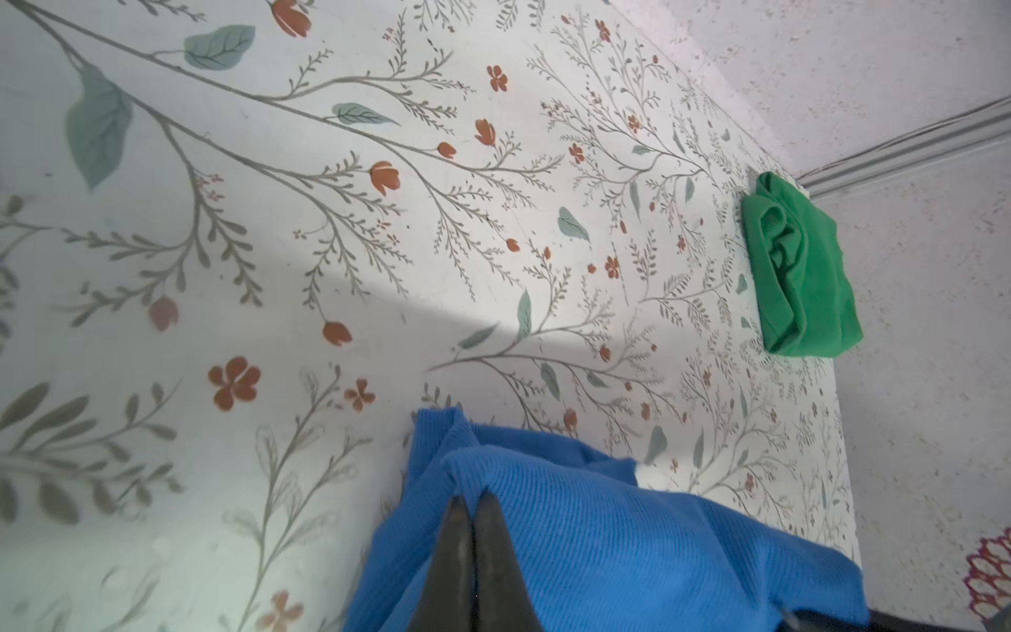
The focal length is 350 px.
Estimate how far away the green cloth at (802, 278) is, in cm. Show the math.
Actual size ≈ 18.5 cm
Edge pixels: (785, 180), (816, 355)
Apparent size = sqrt((816 - 785)^2 + (355 - 180)^2) = 178 px
Depth = focal length * actual size / apparent size = 350 * 18.5 / 178 = 36.4 cm
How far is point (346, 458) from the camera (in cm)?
14.3
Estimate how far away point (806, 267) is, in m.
0.39
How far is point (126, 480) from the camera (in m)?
0.11
